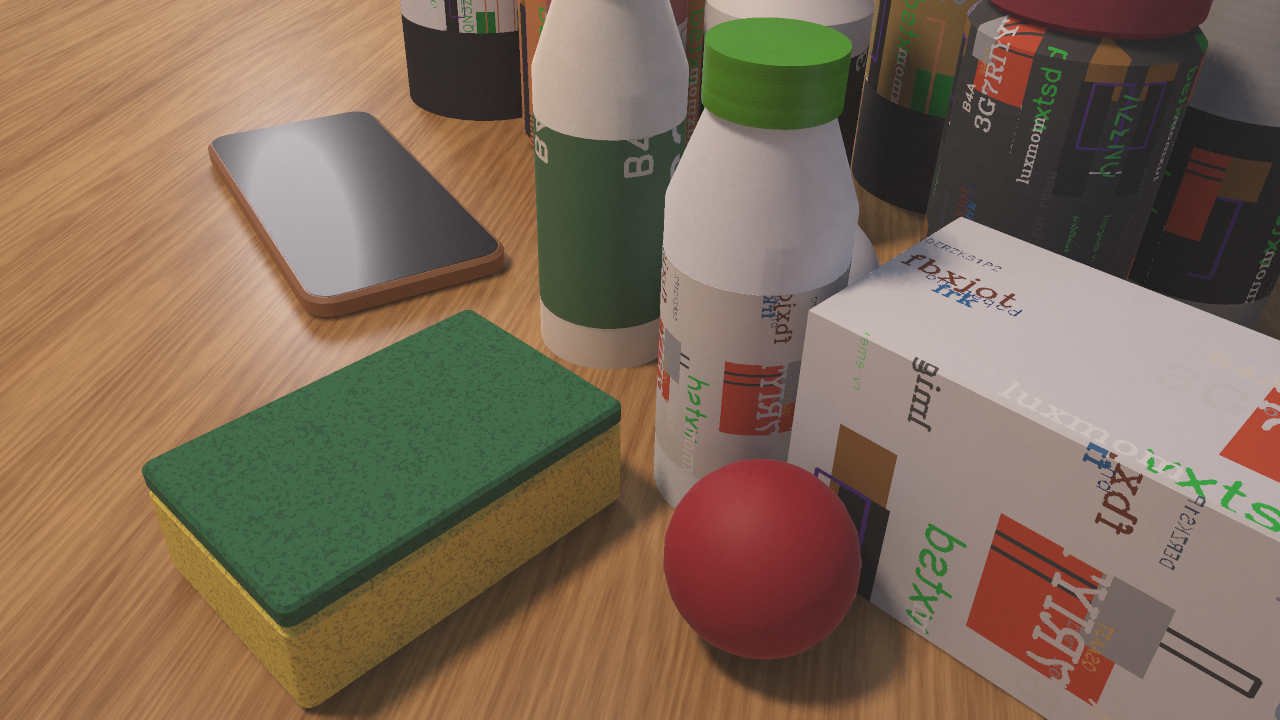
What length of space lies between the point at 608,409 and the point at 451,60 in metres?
0.263

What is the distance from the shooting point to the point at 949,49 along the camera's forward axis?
370mm

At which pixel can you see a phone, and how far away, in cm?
[352,213], 37.8 cm

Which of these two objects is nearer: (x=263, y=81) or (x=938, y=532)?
(x=938, y=532)

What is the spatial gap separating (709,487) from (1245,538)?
98 mm

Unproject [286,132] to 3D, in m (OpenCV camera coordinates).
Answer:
(-0.149, -0.096, 0.435)

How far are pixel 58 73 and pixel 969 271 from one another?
466 millimetres

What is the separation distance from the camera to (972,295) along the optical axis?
8.84 inches

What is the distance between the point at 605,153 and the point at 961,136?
98 mm

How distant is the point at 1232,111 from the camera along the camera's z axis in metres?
0.297

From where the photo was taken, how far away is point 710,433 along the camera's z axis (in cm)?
24.7

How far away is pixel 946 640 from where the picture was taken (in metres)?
0.231

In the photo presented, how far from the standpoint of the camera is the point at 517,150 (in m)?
0.446

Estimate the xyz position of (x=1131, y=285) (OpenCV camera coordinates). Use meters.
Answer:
(0.109, -0.017, 0.230)

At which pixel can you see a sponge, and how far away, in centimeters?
[384,496], 22.3 centimeters

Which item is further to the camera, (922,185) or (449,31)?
(449,31)

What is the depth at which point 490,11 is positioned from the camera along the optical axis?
17.43 inches

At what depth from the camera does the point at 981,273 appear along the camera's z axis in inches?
9.14

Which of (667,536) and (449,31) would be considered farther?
(449,31)
